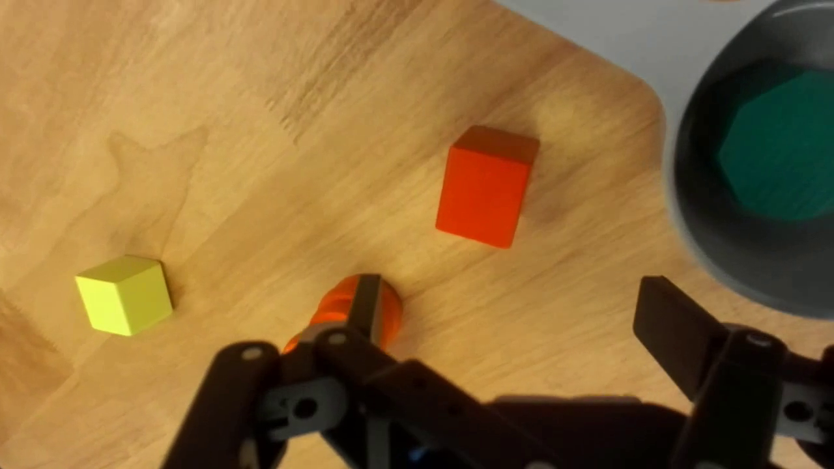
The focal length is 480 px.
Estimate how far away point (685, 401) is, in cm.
20.8
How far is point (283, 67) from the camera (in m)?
0.20
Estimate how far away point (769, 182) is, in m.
0.13
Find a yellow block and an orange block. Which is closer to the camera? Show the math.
Yellow block: at (122, 287), depth ≈ 25.4 cm
Orange block: at (490, 154), depth ≈ 15.8 cm
Depths: 15.8 < 25.4
Closer to the camera: orange block
